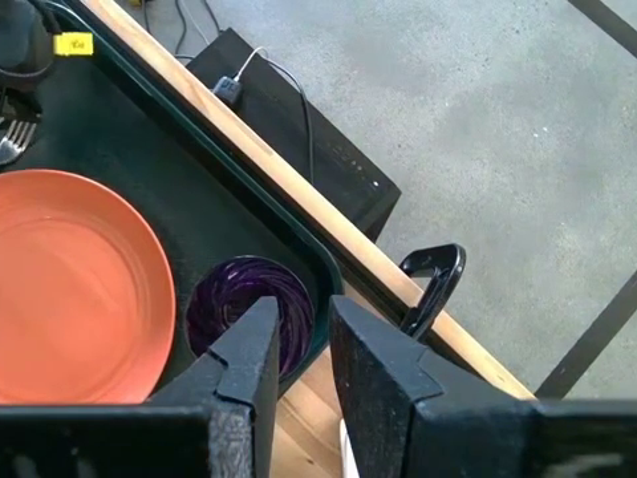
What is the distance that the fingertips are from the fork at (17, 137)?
From the fingertips, the distance to the fork at (17, 137) comes to 41.4 cm.
